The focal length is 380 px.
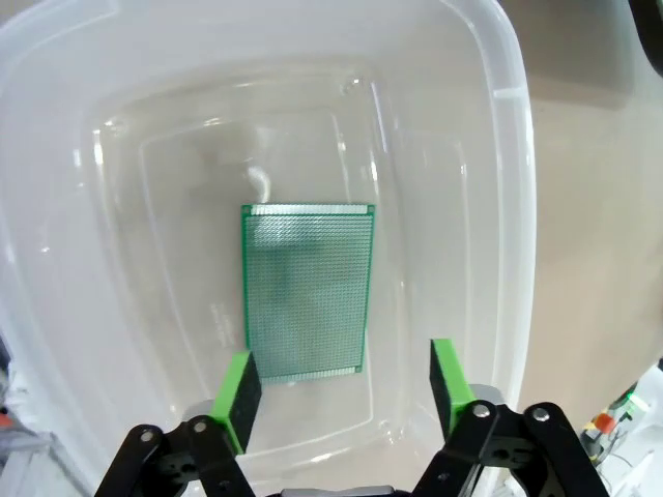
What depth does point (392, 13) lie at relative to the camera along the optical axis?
0.658ft

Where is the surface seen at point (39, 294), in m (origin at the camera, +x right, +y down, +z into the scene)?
(-0.181, 0.025, 0.183)

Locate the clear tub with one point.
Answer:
(512, 154)

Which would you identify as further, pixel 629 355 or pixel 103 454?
pixel 629 355

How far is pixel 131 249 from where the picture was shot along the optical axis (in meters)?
0.196

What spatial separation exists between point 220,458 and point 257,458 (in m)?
0.201

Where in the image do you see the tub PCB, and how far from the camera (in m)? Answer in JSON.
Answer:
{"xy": [308, 289], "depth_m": 0.233}

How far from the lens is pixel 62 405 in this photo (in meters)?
0.203

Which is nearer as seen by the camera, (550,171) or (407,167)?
(407,167)

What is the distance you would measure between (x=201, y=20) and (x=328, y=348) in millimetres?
220

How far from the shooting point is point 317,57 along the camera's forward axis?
19.7 centimetres

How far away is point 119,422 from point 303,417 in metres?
0.136

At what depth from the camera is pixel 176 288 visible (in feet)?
0.688

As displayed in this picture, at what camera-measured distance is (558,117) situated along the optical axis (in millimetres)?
260

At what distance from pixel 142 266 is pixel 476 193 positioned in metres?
0.186

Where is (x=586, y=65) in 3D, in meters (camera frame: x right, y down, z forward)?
(0.236, -0.174, 0.257)

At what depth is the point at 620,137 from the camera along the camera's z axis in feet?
0.956

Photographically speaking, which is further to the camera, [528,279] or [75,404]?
[75,404]

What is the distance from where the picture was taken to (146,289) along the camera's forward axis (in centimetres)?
20.4
